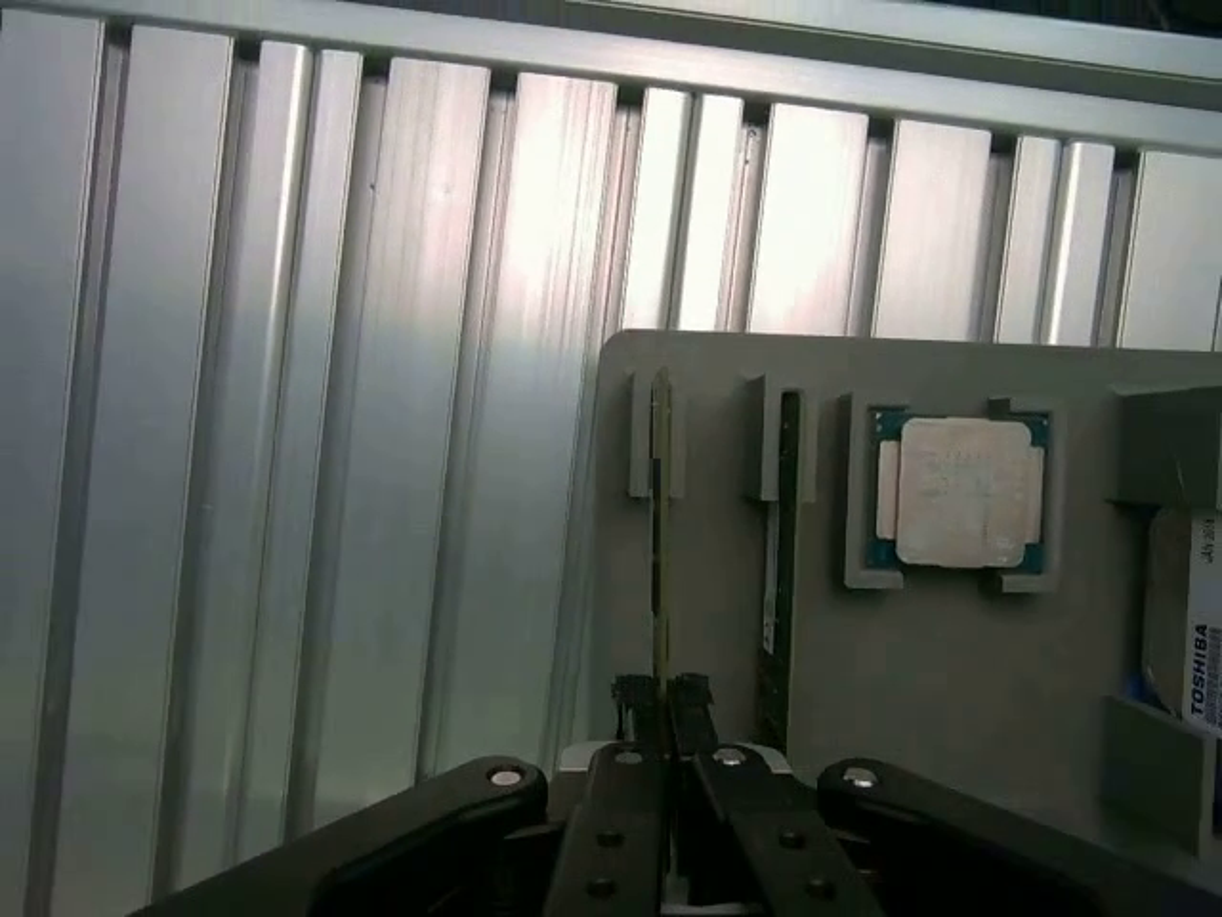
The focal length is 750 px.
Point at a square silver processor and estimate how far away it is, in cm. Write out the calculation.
Pixel: (969, 486)
Edges: (969, 419), (969, 568)
Apparent span = 568 - 419 = 149 px
Physical span ≈ 4.4 cm
Distance from the camera = focal length · physical span / apparent span = 750 · 4.4 / 149 = 22.1 cm
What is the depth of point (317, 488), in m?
0.234
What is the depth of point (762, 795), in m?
0.097
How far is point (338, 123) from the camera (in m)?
0.233
